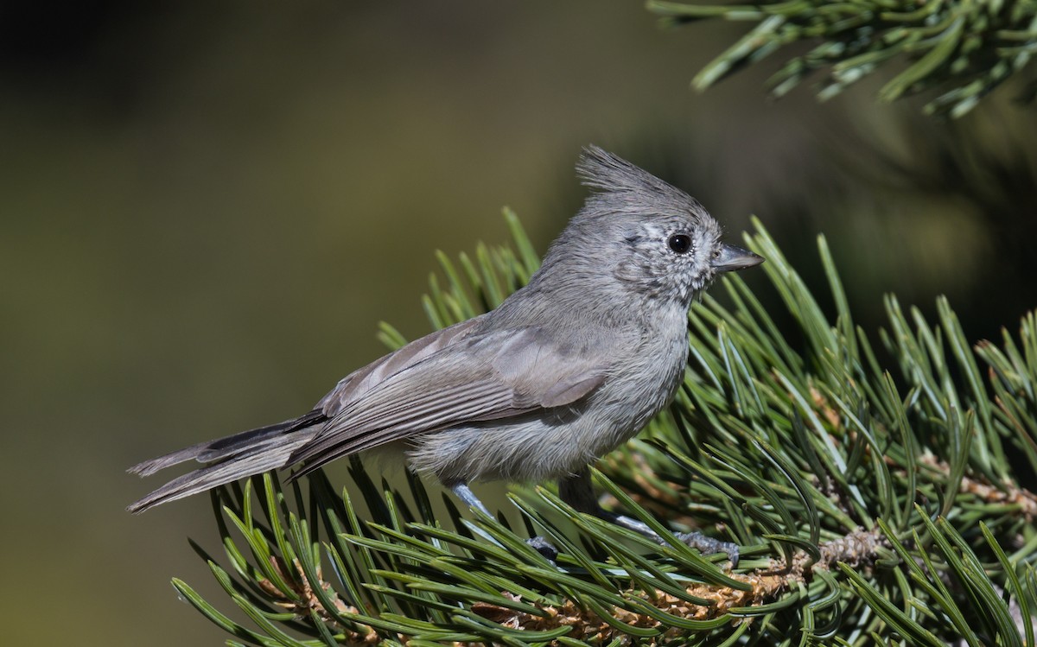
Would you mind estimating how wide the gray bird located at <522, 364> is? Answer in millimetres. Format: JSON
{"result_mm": 57}
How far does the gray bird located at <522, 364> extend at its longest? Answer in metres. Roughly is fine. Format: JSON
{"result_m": 0.14}
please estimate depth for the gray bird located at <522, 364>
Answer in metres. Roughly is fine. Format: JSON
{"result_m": 0.30}
